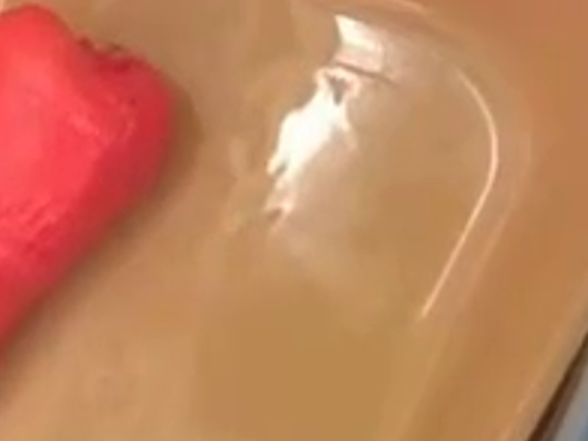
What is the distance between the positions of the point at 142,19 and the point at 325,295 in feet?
0.208

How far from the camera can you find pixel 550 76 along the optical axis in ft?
0.586

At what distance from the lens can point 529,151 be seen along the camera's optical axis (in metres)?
0.183

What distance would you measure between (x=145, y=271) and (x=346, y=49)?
0.055 meters

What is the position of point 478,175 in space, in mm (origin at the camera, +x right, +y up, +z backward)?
(31, 7, -184)

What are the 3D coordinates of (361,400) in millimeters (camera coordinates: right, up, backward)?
(12, -34, -187)

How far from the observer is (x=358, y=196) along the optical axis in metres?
0.187

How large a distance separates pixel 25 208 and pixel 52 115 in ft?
0.054

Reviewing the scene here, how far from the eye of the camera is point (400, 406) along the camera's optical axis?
0.186 meters

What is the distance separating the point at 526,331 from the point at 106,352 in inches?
3.05

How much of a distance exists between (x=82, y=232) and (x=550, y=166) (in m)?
0.080

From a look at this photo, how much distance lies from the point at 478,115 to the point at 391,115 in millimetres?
14

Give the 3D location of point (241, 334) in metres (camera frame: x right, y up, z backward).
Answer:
(-0.010, -0.022, -0.190)

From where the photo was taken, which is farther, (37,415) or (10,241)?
(37,415)

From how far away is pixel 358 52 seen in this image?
0.187 m

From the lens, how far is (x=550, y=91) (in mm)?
180

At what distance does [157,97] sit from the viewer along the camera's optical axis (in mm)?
169

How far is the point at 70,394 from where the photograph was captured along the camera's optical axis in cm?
19.4

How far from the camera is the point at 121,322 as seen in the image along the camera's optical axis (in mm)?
193
